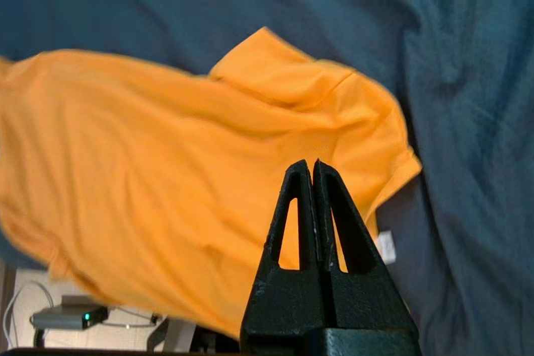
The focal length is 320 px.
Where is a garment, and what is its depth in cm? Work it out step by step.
Location: (160, 165)
Endpoints: (196, 75), (218, 329)
Span in the image = sqrt((218 - 196)^2 + (329 - 75)^2) = 255 px
Actual span: about 28.9 cm
Distance from the camera = focal length * actual span / span in the image = 320 * 28.9 / 255 = 36.3 cm
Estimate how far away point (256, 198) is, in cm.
33.7
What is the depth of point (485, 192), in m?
0.273
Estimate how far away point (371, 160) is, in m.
0.300
